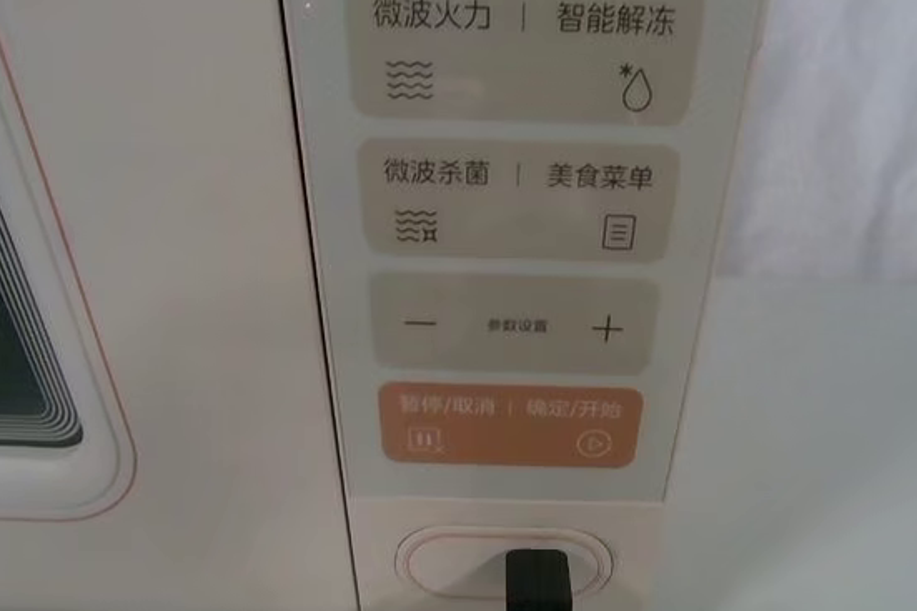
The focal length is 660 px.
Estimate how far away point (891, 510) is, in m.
0.253
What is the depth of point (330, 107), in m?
0.114
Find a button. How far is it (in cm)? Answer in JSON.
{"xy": [446, 563], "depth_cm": 17.3}
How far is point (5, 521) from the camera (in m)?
0.171
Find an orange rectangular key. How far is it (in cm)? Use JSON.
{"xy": [513, 423], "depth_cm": 14.9}
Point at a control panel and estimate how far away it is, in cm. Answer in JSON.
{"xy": [513, 237], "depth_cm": 12.6}
